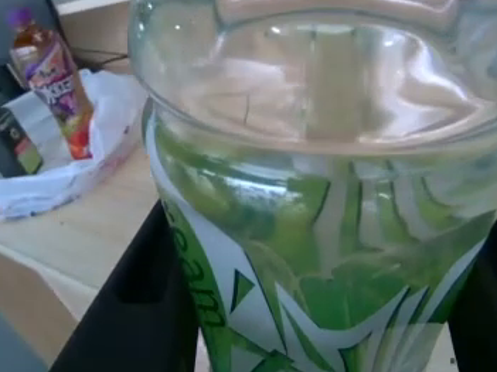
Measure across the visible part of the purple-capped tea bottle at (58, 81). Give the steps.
Real size ≈ 5.8 cm
Edge pixels: (37, 95), (77, 70)
Size in the image = √((77 - 37)² + (95 - 70)²) = 47 px
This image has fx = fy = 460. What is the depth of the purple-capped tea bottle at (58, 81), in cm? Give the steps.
Distance from the camera = focal length × real size / size in the image = 460 × 5.8 / 47 = 56.8 cm
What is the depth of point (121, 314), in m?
0.078
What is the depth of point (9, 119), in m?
0.655
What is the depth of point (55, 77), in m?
0.569
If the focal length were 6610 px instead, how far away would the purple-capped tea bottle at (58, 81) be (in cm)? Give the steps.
Distance from the camera = focal length × real size / size in the image = 6610 × 5.8 / 47 = 815.7 cm
